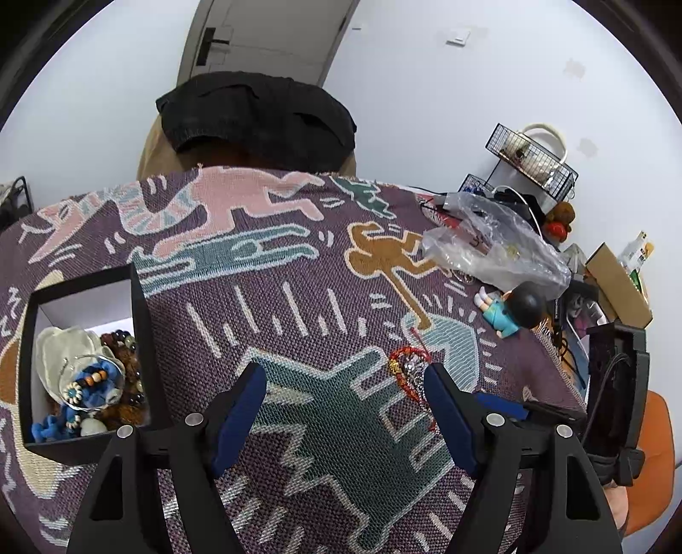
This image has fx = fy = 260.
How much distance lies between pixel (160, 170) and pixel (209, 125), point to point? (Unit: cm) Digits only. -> 12.6
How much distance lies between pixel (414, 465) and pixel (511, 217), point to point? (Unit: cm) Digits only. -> 41.7
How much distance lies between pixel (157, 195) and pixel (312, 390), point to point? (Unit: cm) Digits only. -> 30.9
